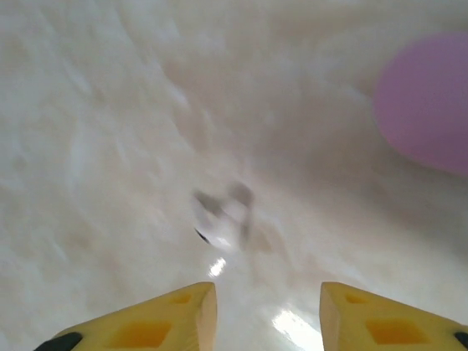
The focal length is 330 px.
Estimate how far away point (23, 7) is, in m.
0.20
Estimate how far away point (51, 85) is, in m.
0.20
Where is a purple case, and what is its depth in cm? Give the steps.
Position in the image: (460, 108)
Opposite edges: (453, 34), (453, 172)
Apparent size = 172 − 34 = 138 px
True size ≈ 4.3 cm
Depth = focal length × true size / apparent size = 330 × 4.3 / 138 = 10.3 cm
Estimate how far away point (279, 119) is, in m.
0.14
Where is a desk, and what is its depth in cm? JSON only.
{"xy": [81, 95], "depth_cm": 18.8}
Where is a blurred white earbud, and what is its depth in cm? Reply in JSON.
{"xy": [221, 215], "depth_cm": 15.6}
